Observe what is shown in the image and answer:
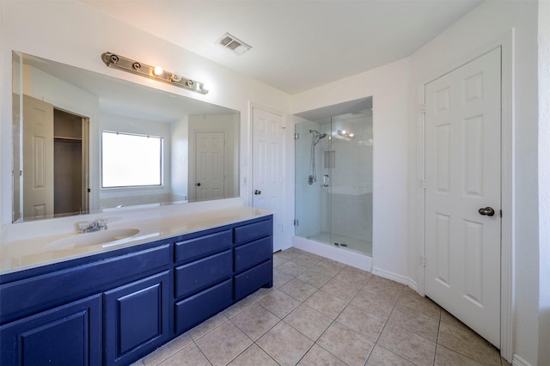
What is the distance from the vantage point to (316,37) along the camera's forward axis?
1927 millimetres

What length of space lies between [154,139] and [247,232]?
1282mm

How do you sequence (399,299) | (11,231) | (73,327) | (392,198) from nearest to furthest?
(73,327), (11,231), (399,299), (392,198)

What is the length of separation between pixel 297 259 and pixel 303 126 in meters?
2.21

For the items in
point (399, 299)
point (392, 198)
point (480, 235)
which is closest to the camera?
point (480, 235)

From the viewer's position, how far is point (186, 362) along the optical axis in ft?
4.33

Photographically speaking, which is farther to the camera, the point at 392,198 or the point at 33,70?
the point at 392,198

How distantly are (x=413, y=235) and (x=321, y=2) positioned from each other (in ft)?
7.78

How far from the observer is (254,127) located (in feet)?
9.27

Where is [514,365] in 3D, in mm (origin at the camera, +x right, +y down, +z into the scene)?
(1538, 1174, 1283)

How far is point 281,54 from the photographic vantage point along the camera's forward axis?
2.21 meters

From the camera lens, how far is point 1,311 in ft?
2.91

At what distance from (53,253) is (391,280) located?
2.98 m

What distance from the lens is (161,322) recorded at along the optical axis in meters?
1.39

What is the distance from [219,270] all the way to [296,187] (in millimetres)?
2107

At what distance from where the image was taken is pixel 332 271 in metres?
2.59

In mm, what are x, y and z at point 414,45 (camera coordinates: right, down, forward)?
(1425, -1399, 2037)

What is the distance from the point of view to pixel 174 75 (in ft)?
6.45

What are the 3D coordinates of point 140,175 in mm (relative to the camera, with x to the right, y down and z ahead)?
(-1282, -70, 1903)

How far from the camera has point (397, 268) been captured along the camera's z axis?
2.34 meters

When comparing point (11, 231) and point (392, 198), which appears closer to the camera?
point (11, 231)

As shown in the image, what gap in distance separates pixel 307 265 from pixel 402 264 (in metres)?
1.14

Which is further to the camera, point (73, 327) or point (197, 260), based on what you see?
point (197, 260)
